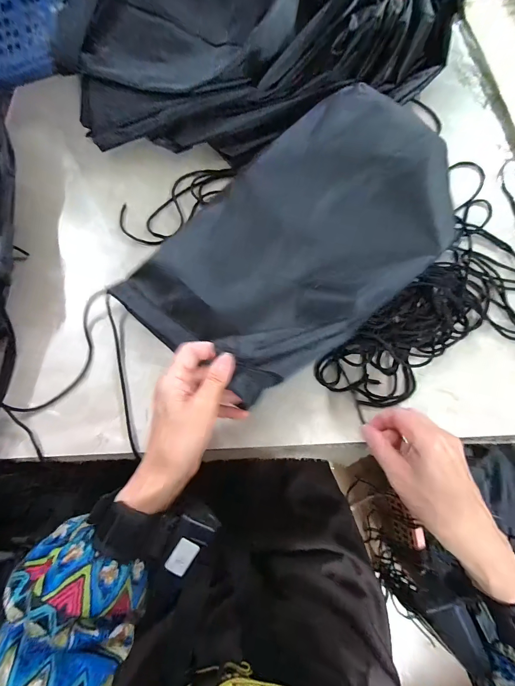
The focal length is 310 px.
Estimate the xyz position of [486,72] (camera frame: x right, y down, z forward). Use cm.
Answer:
(36.3, -42.9, 49.1)

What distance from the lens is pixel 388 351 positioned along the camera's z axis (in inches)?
14.02

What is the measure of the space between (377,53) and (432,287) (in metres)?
0.337

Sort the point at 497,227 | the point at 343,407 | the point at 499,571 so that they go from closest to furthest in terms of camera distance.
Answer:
1. the point at 499,571
2. the point at 343,407
3. the point at 497,227

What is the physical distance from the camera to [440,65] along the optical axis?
0.472m

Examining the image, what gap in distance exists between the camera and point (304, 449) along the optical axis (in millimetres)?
439

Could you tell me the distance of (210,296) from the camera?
36.3cm

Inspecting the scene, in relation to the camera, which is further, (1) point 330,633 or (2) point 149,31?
(2) point 149,31

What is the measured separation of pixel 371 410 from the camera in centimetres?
33.7

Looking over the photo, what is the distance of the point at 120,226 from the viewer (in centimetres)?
43.2

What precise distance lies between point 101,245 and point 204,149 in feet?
0.688

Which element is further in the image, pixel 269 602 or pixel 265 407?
pixel 269 602

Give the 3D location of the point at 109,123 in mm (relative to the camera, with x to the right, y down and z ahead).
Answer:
(-213, -316, 446)

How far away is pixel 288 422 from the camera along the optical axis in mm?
341

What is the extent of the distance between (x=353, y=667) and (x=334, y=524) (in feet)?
0.522

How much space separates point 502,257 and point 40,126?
711 mm

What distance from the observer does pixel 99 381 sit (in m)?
0.359

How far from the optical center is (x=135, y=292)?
0.365m

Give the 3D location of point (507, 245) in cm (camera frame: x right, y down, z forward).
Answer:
(31.9, -12.5, 39.5)

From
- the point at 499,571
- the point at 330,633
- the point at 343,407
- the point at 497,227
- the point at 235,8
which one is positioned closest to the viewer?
the point at 499,571

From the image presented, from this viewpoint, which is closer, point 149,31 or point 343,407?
point 343,407

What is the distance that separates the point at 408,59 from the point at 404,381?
1.509 feet

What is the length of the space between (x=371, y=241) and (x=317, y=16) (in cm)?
31.0
